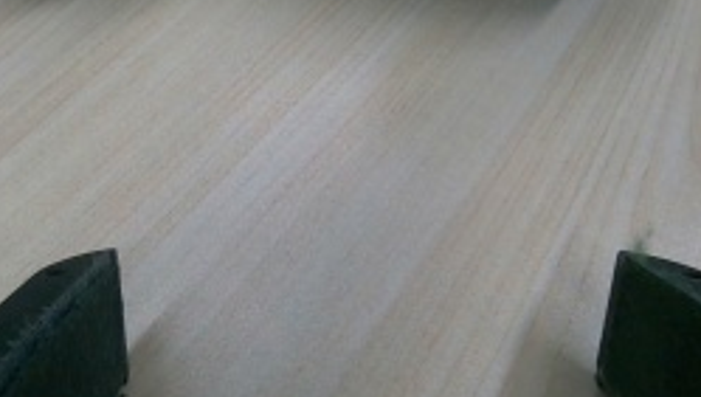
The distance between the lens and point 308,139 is 13 centimeters.
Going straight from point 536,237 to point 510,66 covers 4 centimeters.
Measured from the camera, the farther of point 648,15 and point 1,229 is point 648,15.
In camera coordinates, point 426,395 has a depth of 10 centimeters.
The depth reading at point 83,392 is 7 centimeters.
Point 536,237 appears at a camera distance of 12 centimeters.
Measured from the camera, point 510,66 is 14 centimeters away.
